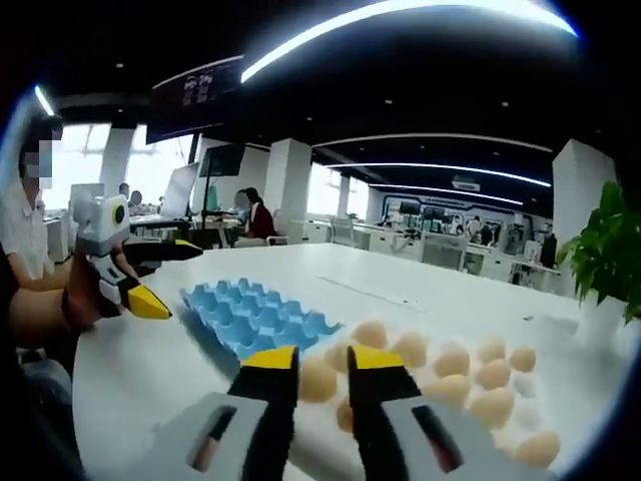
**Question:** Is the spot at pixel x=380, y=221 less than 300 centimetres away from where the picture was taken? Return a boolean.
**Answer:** False

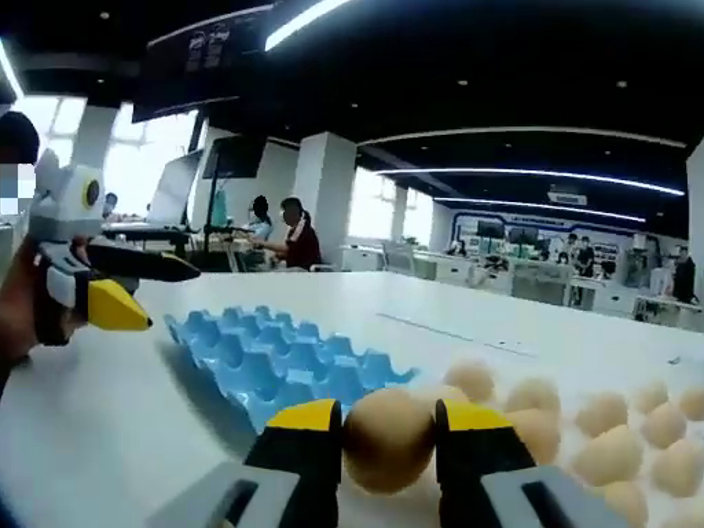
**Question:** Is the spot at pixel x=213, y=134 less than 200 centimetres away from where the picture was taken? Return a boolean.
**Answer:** False

